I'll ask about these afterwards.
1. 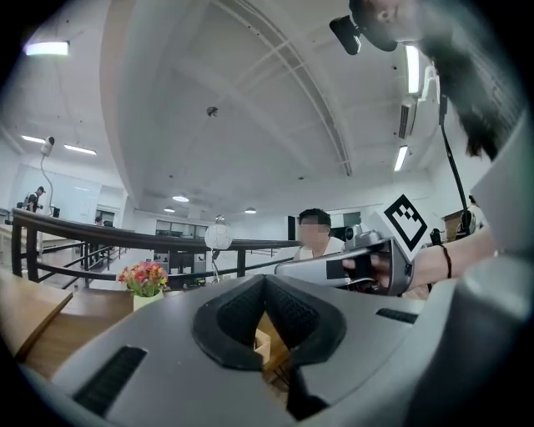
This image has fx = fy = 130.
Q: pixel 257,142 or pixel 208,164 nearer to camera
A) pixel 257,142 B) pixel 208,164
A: A)
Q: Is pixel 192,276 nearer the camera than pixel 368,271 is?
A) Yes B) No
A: B)
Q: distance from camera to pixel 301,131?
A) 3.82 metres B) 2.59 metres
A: B)
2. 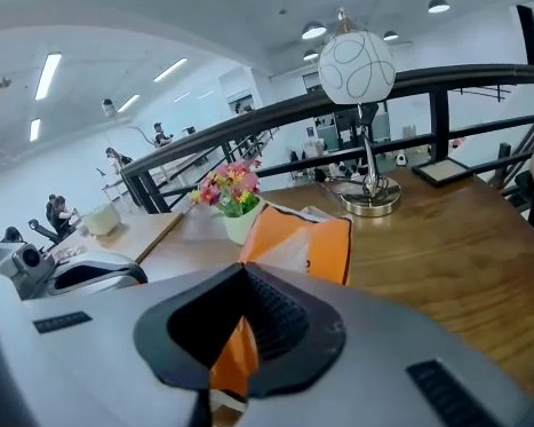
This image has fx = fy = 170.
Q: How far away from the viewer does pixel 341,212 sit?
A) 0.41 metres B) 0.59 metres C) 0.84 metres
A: A)
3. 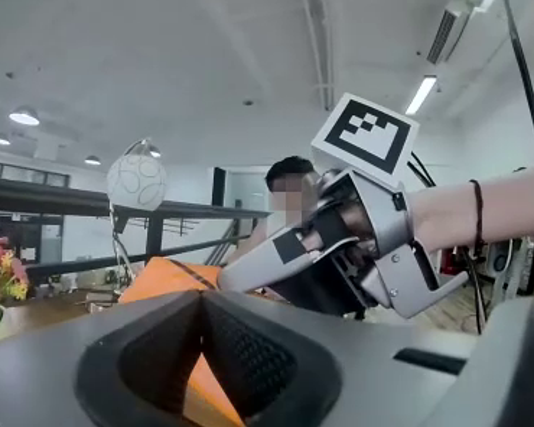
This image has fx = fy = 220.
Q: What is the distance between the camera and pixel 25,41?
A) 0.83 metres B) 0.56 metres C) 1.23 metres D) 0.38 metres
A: C)
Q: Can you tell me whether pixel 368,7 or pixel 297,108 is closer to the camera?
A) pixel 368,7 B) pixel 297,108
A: A)
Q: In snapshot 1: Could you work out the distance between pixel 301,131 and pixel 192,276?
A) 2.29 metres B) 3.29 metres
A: B)
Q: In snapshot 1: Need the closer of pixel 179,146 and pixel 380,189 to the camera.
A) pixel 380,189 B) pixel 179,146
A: B)
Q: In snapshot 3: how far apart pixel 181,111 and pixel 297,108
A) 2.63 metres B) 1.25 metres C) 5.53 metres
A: A)
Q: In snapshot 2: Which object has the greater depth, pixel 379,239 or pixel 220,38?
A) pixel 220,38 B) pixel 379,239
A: A)
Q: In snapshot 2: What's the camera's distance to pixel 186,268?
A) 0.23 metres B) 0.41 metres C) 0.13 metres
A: B)
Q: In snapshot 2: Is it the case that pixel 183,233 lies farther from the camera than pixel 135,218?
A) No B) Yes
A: A)
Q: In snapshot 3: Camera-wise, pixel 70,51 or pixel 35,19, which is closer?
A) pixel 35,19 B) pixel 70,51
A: A)
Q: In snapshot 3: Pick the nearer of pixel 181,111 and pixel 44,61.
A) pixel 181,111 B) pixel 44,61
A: B)
